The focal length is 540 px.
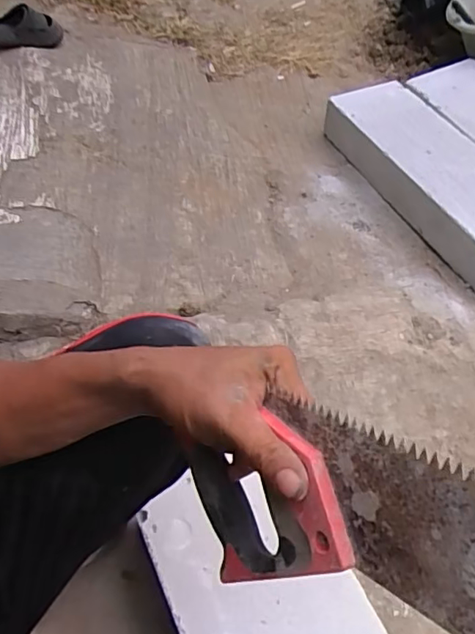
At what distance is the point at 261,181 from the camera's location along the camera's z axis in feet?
3.802

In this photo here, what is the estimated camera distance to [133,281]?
92.5 cm

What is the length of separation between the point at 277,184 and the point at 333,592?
818 mm

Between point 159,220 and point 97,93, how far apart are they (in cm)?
35.6

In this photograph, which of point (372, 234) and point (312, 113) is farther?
point (312, 113)

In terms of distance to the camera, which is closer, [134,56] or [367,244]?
[367,244]

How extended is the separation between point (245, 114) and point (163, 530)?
1.001m

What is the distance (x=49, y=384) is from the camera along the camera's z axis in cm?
36.8

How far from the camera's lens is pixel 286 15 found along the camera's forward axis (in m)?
1.451

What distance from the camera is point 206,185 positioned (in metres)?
1.115

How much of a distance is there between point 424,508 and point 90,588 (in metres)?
0.558

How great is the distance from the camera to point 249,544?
1.160 feet

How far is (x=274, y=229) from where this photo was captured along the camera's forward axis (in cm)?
109.1

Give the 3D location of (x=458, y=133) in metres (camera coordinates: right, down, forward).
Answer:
(0.470, -0.390, 1.123)

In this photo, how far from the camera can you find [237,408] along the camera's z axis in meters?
0.324

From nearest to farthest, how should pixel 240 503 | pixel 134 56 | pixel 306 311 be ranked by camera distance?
pixel 240 503
pixel 306 311
pixel 134 56

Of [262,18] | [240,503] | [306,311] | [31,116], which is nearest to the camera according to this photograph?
[240,503]

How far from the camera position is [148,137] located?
3.734 feet

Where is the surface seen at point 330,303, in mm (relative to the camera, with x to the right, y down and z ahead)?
(167, -26, 966)

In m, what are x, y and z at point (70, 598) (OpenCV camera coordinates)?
(-0.204, 0.342, 0.670)

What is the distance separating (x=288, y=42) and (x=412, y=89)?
0.396m

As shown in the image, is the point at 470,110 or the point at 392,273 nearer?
the point at 392,273

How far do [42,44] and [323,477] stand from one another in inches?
46.98
